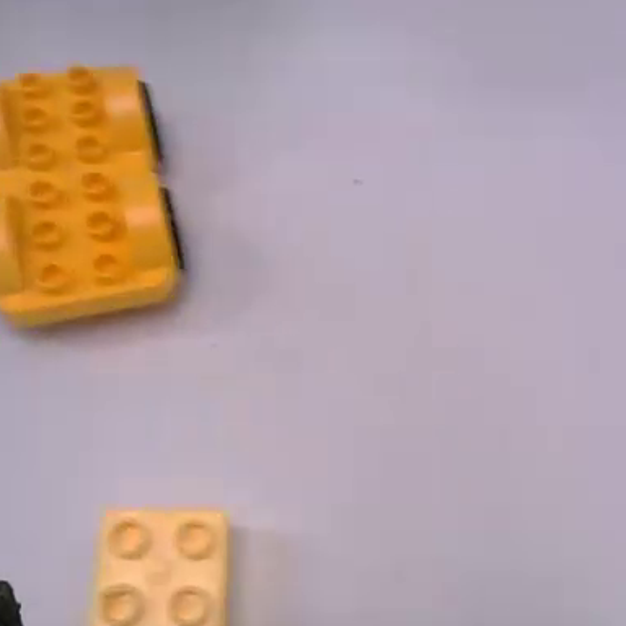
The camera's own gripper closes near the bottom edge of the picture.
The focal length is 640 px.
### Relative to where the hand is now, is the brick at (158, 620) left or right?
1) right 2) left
2

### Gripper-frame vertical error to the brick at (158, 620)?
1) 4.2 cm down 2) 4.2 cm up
1

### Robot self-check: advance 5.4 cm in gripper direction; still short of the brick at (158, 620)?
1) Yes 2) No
2

